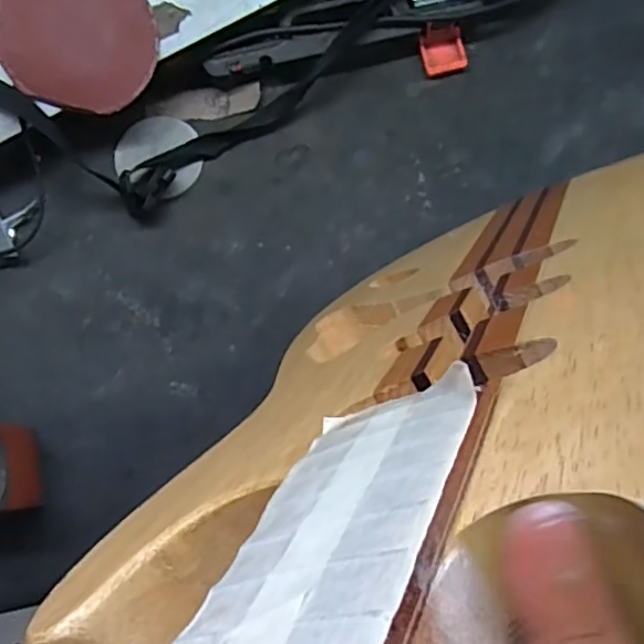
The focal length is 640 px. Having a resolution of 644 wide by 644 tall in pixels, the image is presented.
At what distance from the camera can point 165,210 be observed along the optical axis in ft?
1.749

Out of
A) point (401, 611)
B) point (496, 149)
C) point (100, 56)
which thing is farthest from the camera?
point (496, 149)

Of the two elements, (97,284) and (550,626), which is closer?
(550,626)

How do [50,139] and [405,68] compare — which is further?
[405,68]

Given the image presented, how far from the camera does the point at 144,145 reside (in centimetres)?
54.2

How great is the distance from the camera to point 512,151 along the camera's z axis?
0.544m

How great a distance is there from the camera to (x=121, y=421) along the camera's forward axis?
499 millimetres

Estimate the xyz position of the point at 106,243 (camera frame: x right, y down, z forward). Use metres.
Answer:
(-0.179, -0.065, 0.530)

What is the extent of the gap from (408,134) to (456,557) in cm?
46.5

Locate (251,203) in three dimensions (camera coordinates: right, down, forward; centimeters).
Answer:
(-5.9, -10.0, 53.3)

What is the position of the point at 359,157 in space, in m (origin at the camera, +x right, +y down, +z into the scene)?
(0.031, -0.139, 0.539)

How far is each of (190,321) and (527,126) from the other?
330 mm

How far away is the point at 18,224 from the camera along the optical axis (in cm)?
51.9

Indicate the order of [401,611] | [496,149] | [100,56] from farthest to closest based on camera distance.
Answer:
[496,149]
[100,56]
[401,611]

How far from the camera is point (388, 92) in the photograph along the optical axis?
54.6cm

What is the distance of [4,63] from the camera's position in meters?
0.468

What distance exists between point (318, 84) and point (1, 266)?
0.996 ft

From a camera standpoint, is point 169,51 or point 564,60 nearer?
point 169,51

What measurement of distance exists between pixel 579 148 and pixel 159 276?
0.369 m

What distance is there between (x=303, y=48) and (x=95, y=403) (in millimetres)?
334

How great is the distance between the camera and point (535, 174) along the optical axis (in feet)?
1.768

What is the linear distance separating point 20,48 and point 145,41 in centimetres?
9.0

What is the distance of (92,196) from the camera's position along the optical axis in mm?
537
